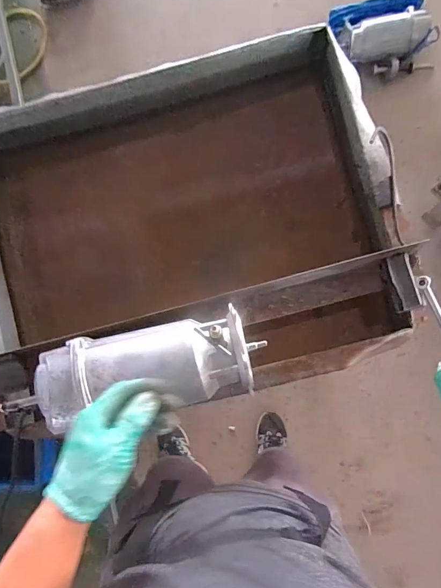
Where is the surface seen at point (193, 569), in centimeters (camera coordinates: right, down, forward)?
(-2.4, 24.0, 27.8)

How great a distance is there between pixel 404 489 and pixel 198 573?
1.270 m

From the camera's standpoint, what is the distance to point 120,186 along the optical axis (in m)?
0.825

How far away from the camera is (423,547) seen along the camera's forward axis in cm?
114.9

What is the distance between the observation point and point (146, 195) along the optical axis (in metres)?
0.831

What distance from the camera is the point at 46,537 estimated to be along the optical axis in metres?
0.303

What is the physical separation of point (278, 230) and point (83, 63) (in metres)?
1.426

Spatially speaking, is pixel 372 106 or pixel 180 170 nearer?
pixel 180 170

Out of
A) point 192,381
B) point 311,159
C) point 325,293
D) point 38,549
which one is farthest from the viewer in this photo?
point 311,159

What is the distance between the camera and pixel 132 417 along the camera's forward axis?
34.4 centimetres

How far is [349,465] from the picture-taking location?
4.253ft

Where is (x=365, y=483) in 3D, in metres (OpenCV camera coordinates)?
(0.556, 0.730, 1.267)

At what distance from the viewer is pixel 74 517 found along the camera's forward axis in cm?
30.5

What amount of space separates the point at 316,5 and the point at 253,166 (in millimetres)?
1392

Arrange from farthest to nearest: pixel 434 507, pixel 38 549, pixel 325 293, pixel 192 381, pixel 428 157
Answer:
pixel 428 157, pixel 434 507, pixel 325 293, pixel 192 381, pixel 38 549

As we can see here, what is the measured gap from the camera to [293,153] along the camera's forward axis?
829 mm

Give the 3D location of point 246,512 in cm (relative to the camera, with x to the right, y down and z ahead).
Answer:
(3.1, 26.3, 39.4)

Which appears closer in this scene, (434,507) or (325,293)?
(325,293)

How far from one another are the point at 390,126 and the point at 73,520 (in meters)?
1.707

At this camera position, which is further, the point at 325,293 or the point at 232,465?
the point at 232,465

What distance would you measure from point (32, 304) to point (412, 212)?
4.515ft

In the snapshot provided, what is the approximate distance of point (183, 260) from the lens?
0.848 metres

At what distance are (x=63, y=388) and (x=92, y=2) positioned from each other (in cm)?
188.1
